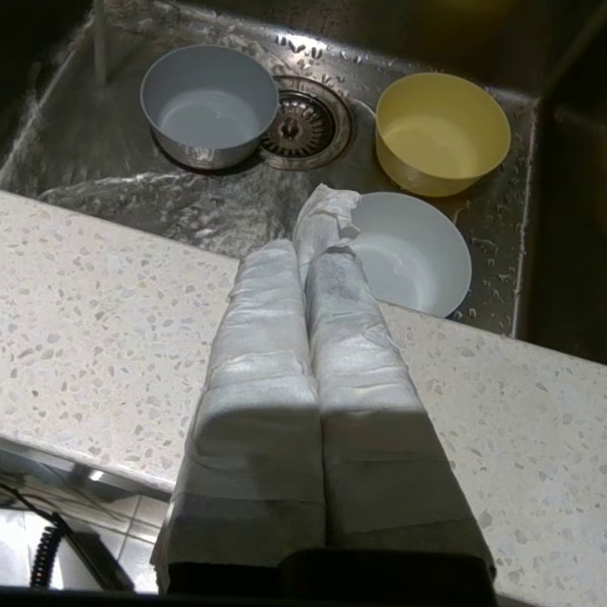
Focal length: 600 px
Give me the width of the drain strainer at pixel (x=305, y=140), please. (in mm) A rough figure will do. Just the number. 73
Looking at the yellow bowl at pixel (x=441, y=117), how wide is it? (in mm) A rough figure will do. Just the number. 114
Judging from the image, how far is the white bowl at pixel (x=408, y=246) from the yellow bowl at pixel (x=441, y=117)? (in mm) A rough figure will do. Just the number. 145
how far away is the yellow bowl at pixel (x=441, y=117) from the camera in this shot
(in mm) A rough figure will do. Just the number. 552
